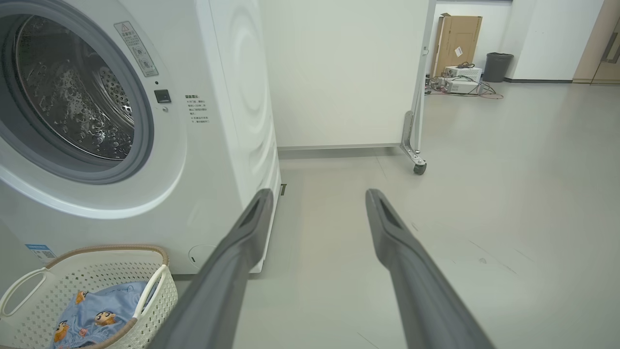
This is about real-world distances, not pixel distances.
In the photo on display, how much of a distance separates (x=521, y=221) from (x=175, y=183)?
0.986 m

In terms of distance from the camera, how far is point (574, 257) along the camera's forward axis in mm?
612

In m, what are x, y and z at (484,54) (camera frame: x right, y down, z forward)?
(1.966, -1.309, 2.615)

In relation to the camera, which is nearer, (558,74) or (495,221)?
(495,221)

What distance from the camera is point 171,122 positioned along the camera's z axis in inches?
15.65

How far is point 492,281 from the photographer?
0.570 meters

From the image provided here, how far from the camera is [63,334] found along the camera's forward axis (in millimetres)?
445

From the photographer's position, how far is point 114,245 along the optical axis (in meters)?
0.531

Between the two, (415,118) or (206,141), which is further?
(415,118)

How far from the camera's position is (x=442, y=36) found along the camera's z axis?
2.487 m

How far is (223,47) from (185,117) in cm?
12.8

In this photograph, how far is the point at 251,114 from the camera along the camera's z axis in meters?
0.541

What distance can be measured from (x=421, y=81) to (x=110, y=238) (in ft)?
3.689

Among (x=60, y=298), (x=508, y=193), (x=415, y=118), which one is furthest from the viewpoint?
(x=415, y=118)

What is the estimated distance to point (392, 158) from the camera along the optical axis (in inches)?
44.81

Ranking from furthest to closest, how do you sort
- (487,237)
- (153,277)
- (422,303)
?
(487,237), (153,277), (422,303)

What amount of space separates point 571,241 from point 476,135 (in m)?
0.819

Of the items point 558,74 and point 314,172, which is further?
point 558,74

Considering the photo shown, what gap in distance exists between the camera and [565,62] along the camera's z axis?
2.299 metres

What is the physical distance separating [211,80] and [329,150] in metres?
0.911

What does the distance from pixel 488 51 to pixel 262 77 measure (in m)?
3.086

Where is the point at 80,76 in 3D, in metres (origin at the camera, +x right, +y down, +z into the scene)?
(-0.515, -0.214, 0.522)

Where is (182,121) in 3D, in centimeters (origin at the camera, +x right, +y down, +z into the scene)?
(-20.1, -8.0, 38.3)
